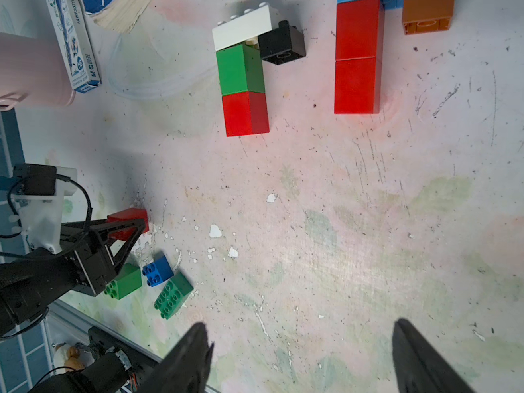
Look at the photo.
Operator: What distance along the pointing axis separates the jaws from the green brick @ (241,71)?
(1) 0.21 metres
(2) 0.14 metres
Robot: 1
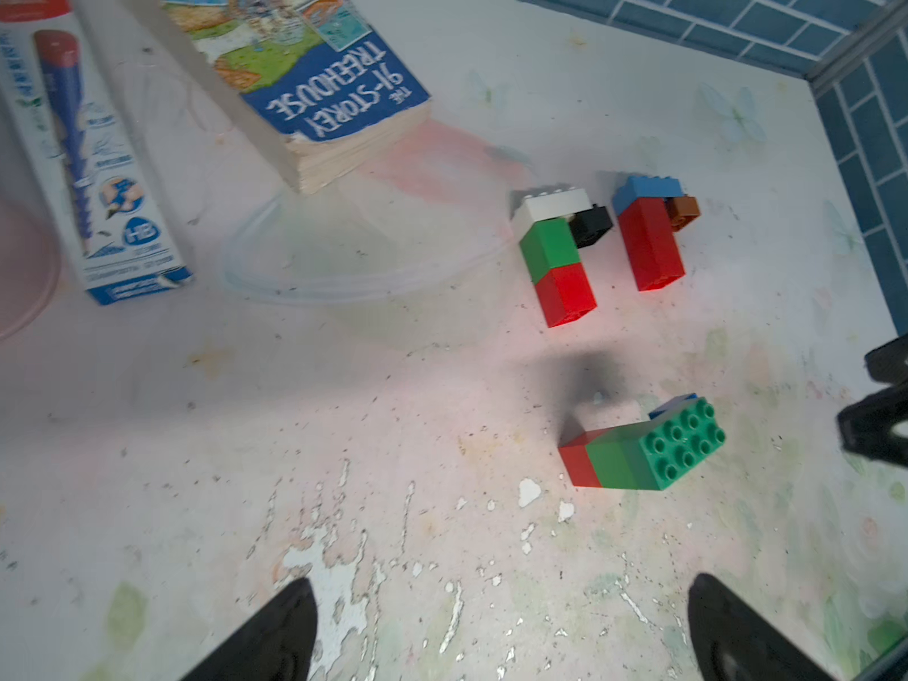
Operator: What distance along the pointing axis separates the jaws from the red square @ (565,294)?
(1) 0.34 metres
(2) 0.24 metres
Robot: 2
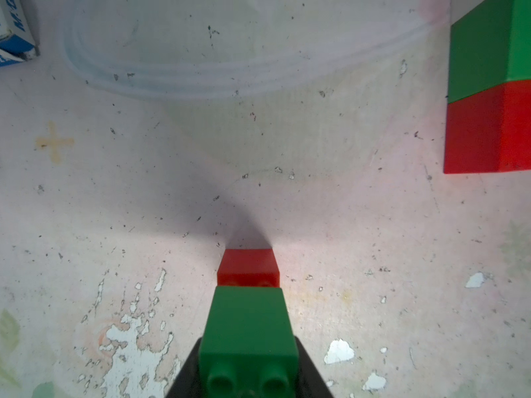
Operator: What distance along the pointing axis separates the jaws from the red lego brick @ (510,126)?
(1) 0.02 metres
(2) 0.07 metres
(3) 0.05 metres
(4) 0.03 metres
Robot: 3
